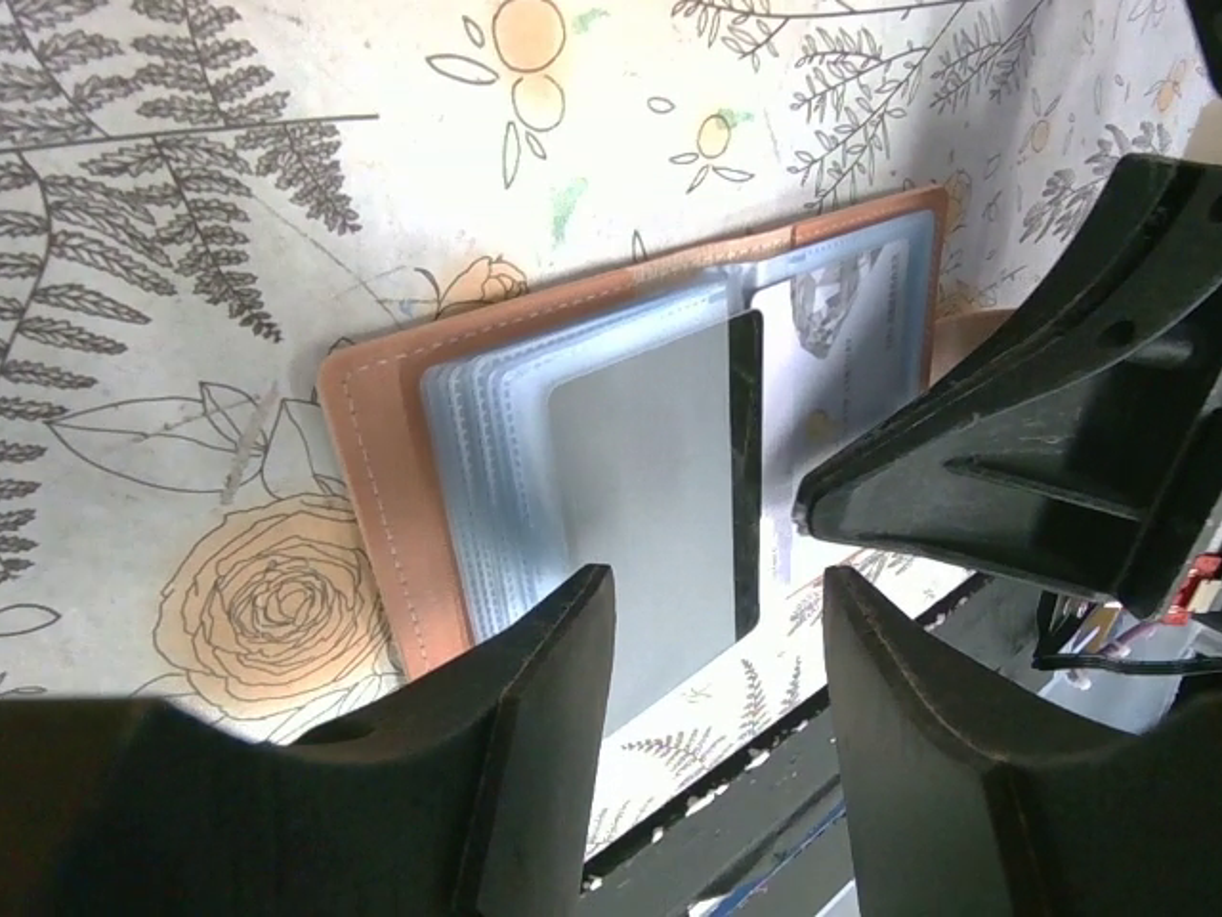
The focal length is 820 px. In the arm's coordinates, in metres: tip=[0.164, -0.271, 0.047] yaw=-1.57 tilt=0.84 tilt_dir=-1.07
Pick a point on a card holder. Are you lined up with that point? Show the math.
Card holder: pixel (373, 373)
Going straight down, the gripper lands at: (633, 516)
Gap right in the picture ≈ -0.041 m
Gap up in the picture ≈ 0.040 m
Picture right, in the arm's axes = (cos(yaw), sin(yaw)) = (cos(-1.57), sin(-1.57)) = (0.001, -1.000)
Picture up, in the arm's axes = (-sin(yaw), cos(yaw)) = (1.000, 0.001)
Move = gap right × picture right + gap up × picture up = -0.041 × (0.001, -1.000) + 0.040 × (1.000, 0.001) = (0.040, 0.041) m
Target = tip + move = (0.164, -0.271) + (0.040, 0.041) = (0.204, -0.230) m
Distance to move = √(0.040² + 0.041²) = 0.057 m
Lined up (within 0.02 m)? 0.057 ≥ 0.02, so no
